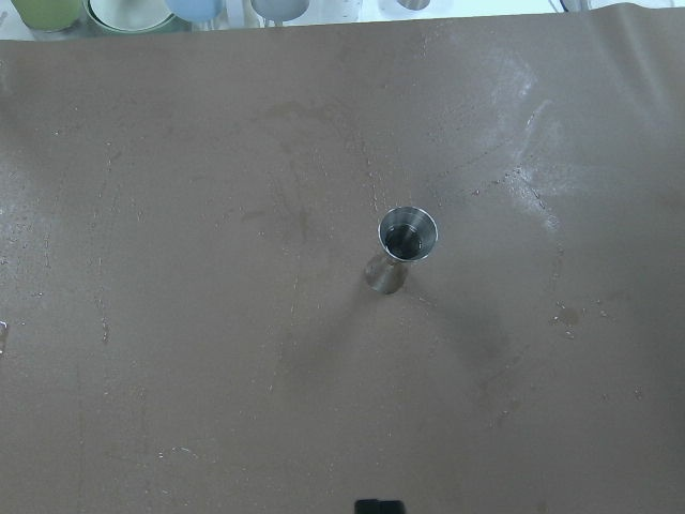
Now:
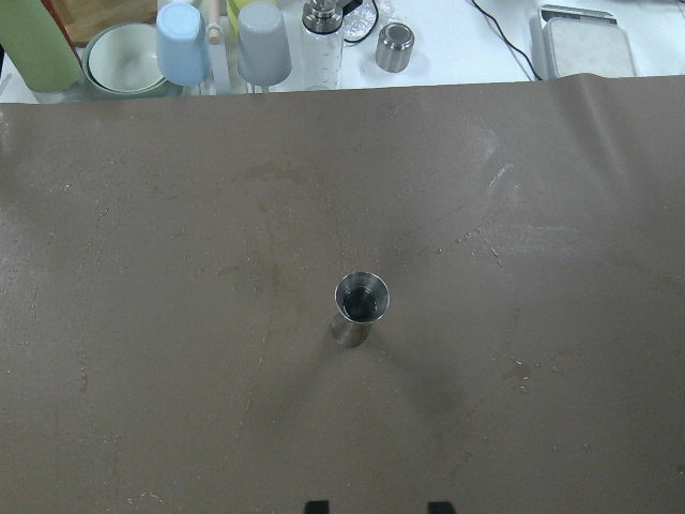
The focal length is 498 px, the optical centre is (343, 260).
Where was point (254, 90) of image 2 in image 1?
[269, 25]
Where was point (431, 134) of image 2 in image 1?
[464, 69]
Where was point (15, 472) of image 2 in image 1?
[36, 429]
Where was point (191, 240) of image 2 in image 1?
[211, 183]
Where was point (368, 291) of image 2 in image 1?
[413, 229]
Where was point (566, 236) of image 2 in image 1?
[610, 175]
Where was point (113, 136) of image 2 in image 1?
[122, 74]
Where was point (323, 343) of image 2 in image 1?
[357, 289]
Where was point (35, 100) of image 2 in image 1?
[34, 37]
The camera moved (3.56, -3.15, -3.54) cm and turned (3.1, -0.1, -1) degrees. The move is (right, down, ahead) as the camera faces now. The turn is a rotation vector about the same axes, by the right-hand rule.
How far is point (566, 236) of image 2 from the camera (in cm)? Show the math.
Match in image 1: (610, 175)
Lens distortion: small
Without the rotation = (610, 175) rotated by (-3.1, 0.1, 1) degrees = (610, 207)
Shift in x = 610 - 566 = 44 px
Pixels from centre = 610 - 343 = 267 px
Depth = (focal length * move right - pixels from centre * move ahead) / shift = (498 * 3.56 - 267 * (-3.54)) / 44 = (1772.88 - (-945.18)) / 44 = 2718.06 / 44 = 61.8 cm
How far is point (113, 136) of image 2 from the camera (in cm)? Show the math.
Match in image 1: (122, 74)
Lens distortion: small
Without the rotation = (122, 74) rotated by (-3.1, 0.1, 1) degrees = (130, 101)
Shift in y = 101 - 136 = -35 px
Pixels from centre = 101 - 260 = -159 px
Depth = (focal length * move down - pixels from centre * move ahead) / shift = (498 * (-3.15) - (-159) * (-3.54)) / (-35) = (-1568.7 - 562.86) / (-35) = -2131.56 / (-35) = 60.9 cm
